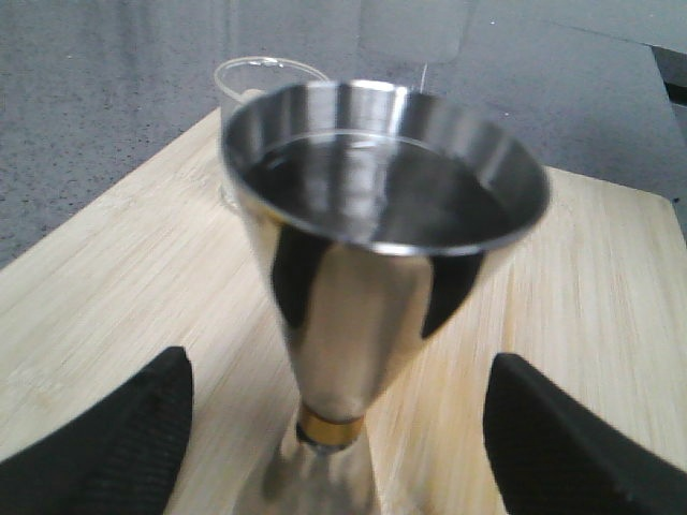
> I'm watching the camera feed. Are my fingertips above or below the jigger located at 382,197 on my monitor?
below
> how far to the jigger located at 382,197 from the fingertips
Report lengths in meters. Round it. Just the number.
0.05
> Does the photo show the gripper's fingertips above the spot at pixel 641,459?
yes
